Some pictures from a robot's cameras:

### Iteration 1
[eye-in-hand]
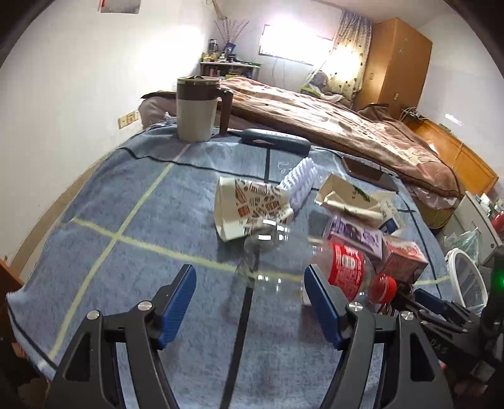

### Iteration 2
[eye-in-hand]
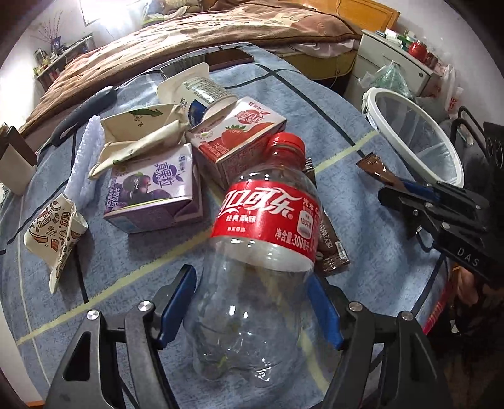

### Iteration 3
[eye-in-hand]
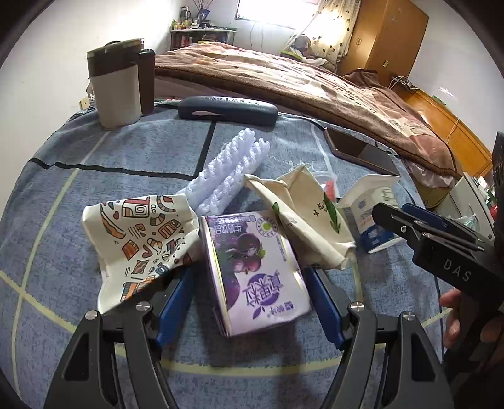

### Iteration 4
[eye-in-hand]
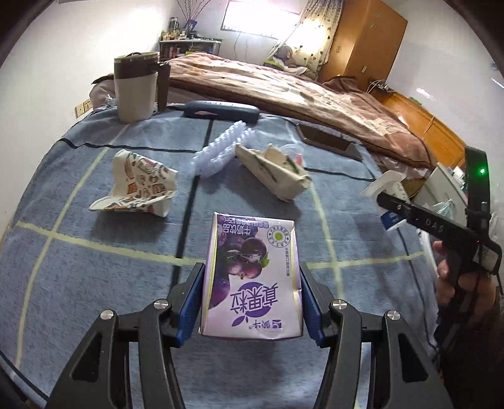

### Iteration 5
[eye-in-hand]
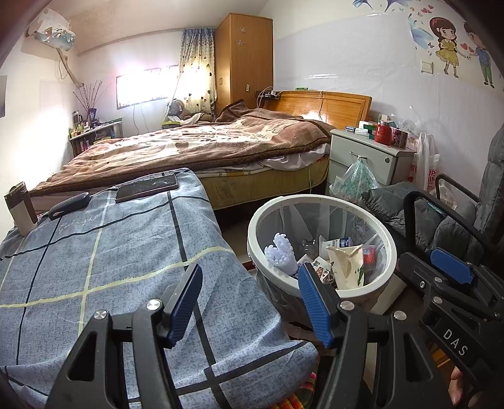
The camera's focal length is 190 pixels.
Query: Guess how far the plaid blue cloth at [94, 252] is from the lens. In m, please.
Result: 0.238 m
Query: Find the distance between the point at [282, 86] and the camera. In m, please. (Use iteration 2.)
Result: 0.215 m
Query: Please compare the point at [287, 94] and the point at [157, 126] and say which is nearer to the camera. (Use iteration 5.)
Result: The point at [287, 94]
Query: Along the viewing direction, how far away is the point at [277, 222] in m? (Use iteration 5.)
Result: 0.356 m
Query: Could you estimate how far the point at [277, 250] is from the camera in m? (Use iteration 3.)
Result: 0.112 m
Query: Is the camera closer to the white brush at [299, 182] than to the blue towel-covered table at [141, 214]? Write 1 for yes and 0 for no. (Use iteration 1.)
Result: 0
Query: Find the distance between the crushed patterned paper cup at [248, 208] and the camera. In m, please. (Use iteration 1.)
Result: 0.224 m
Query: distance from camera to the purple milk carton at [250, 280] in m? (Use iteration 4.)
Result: 0.093 m
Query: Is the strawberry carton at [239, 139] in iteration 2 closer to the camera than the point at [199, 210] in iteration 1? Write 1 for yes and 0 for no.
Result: 1
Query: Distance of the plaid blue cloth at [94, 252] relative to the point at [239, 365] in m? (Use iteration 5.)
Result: 0.279 m
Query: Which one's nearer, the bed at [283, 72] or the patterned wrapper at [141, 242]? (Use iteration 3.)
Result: The patterned wrapper
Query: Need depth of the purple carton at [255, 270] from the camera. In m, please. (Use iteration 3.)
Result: 0.102 m
